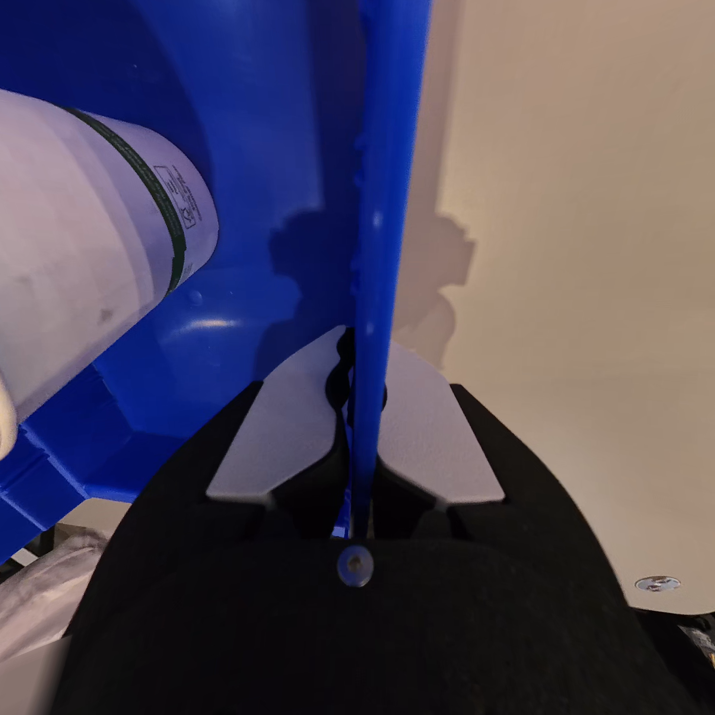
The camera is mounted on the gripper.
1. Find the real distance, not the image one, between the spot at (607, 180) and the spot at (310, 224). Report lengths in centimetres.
12.0 centimetres
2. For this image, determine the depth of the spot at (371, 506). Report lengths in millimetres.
89 millimetres
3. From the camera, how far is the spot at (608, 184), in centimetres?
11.6 centimetres
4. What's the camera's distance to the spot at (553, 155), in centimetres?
11.3 centimetres
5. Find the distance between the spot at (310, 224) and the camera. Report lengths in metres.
0.137 metres
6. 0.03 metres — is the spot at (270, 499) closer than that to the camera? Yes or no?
no
